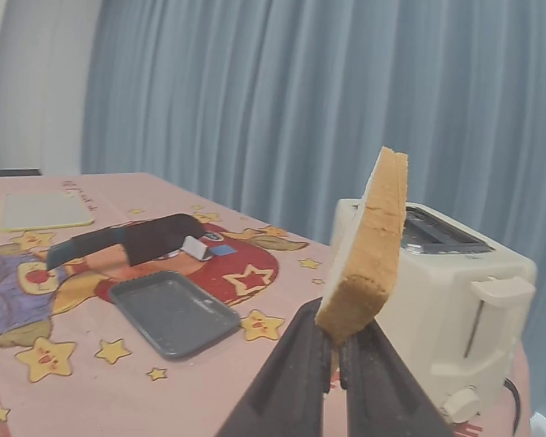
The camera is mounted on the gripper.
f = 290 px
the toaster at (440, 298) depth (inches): 6.8
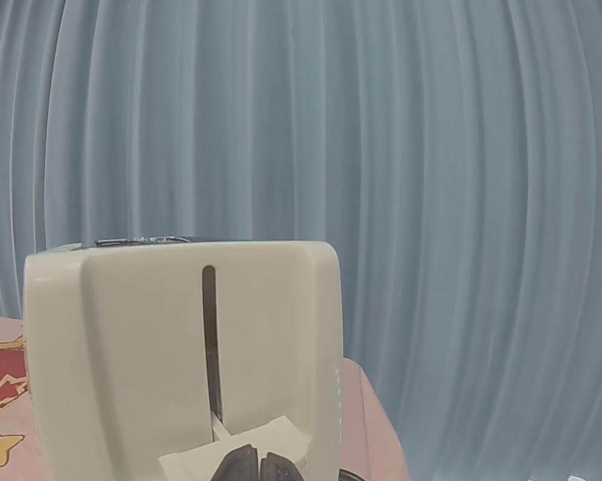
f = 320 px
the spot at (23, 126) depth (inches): 39.8
